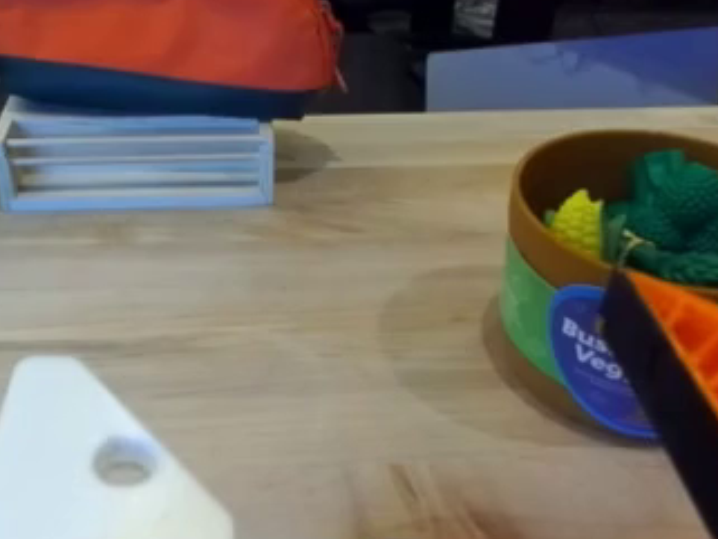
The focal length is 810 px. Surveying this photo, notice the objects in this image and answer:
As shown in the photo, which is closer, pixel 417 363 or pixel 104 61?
pixel 417 363

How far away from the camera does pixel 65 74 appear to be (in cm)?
51.0

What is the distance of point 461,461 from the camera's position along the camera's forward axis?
1.262 ft

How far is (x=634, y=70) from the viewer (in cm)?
168.2

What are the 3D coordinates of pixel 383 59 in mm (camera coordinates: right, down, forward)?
(50, -465, 1831)

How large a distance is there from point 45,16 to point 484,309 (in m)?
0.332

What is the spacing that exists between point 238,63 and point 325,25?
0.062 m

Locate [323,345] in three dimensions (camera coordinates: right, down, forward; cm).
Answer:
(-2.0, 4.1, 44.1)

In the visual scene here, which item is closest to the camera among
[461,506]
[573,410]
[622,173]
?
[461,506]

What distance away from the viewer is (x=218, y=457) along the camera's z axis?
1.219 feet

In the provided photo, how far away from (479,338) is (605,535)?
127mm

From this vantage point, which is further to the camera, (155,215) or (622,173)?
(155,215)

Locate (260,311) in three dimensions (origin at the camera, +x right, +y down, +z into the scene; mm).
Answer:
(-56, 24, 459)

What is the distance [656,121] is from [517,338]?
1.162 feet

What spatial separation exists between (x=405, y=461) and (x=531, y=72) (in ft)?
4.548

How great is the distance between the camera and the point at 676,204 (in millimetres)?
413

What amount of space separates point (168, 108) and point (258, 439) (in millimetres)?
249

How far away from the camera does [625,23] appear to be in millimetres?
1906

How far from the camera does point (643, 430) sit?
1.294 feet

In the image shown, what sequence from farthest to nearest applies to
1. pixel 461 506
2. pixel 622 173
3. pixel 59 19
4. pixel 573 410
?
pixel 59 19, pixel 622 173, pixel 573 410, pixel 461 506

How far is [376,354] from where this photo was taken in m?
0.439

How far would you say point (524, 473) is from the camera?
38.4cm

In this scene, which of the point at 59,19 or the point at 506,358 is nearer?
the point at 506,358
